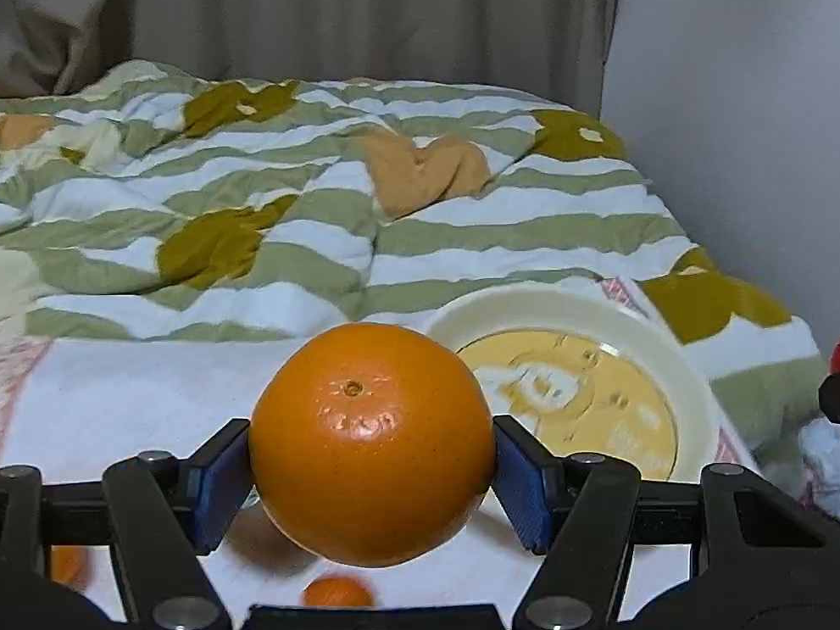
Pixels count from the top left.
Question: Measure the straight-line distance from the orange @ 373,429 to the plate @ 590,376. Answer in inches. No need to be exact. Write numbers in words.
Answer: thirteen inches

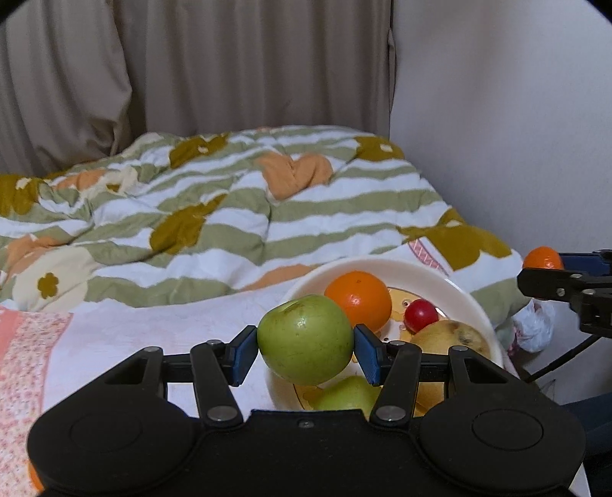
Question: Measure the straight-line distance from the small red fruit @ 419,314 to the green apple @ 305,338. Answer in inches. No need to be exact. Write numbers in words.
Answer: six inches

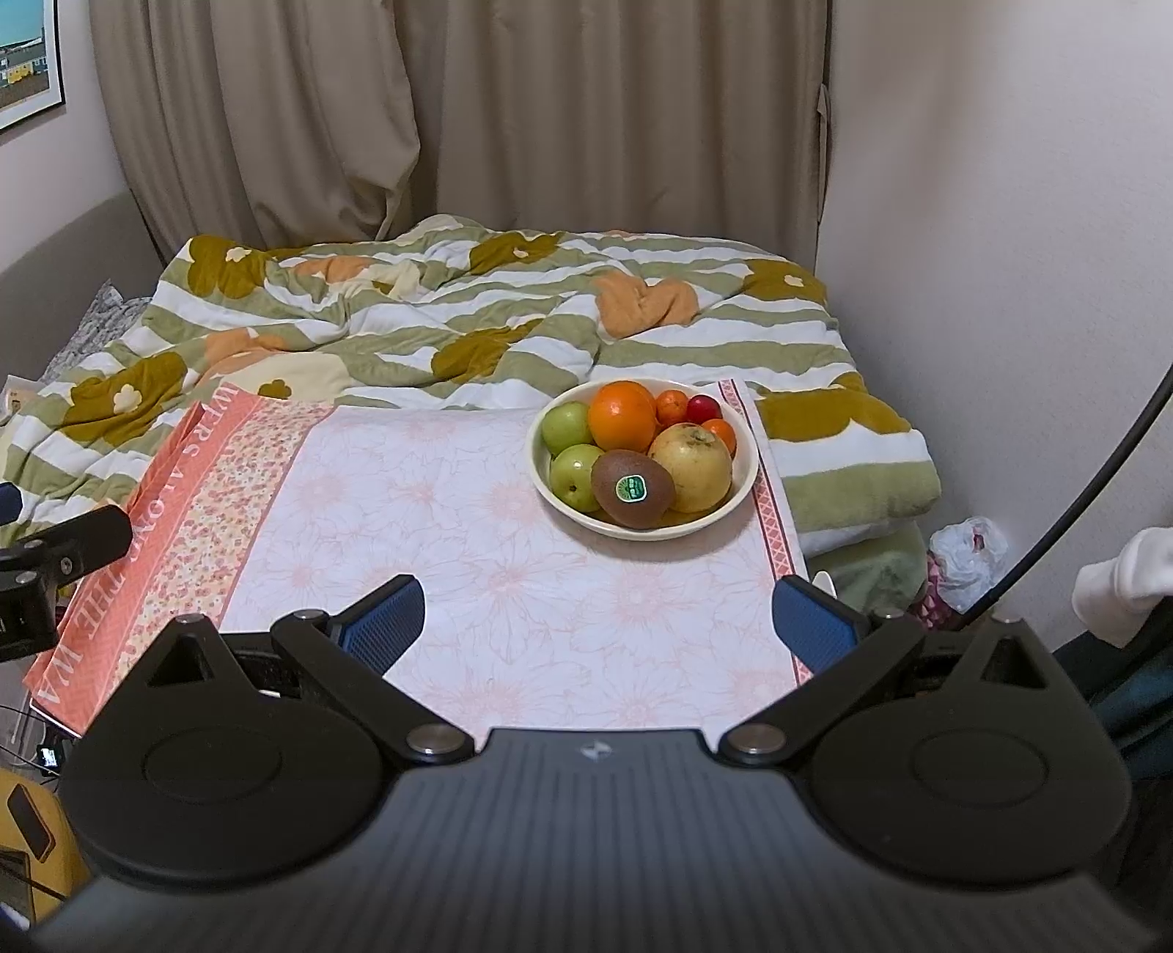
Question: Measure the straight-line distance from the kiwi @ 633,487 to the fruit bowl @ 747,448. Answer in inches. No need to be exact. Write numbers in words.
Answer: five inches

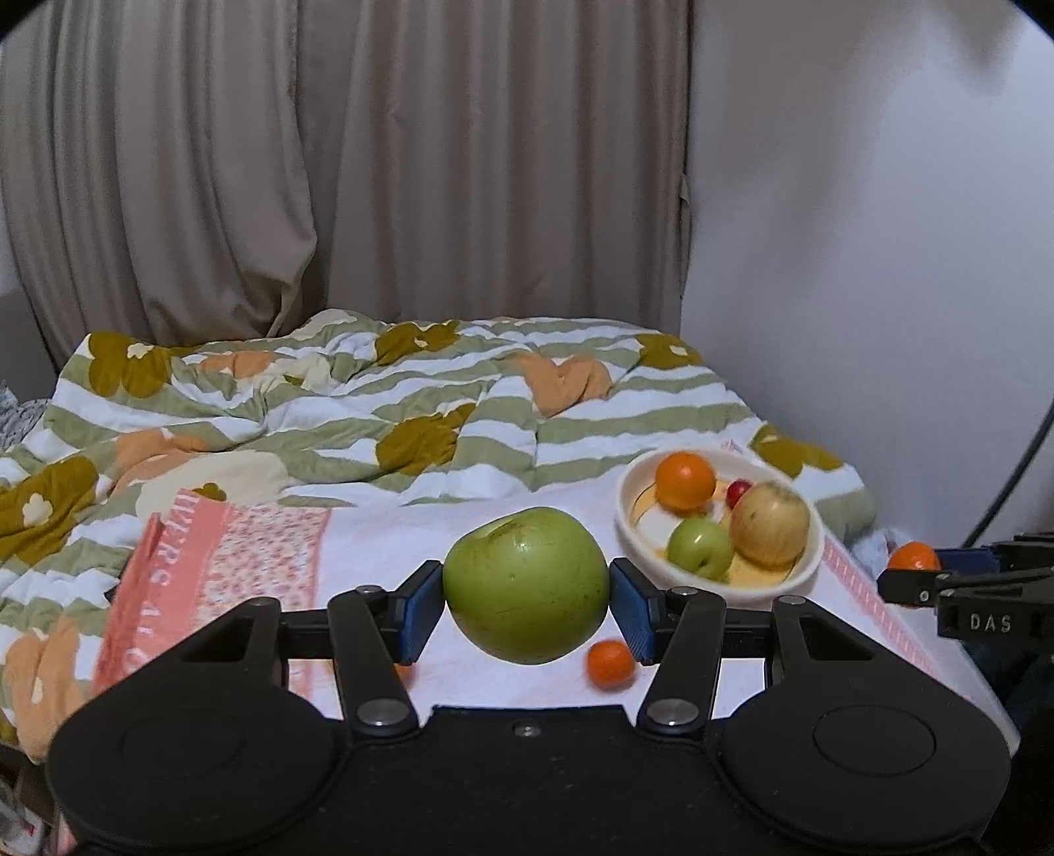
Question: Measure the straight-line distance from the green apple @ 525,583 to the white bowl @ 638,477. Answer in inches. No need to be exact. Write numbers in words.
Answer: fourteen inches

